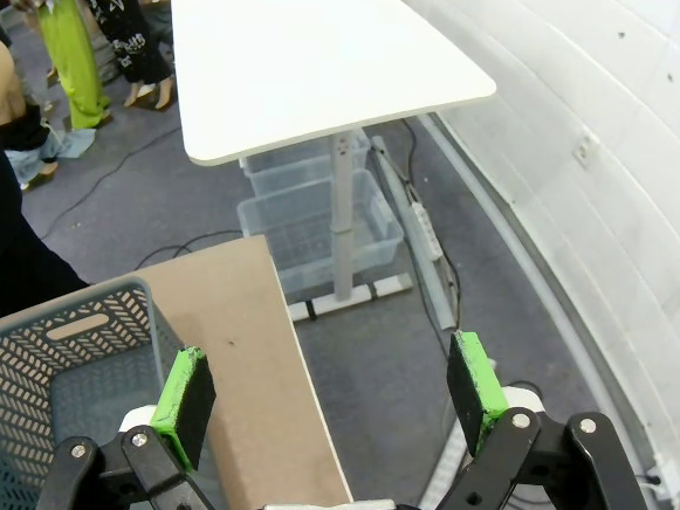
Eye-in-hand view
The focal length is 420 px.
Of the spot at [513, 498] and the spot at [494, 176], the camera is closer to the spot at [513, 498].
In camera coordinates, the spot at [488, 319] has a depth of 5 ft.
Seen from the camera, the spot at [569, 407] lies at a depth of 4 ft.
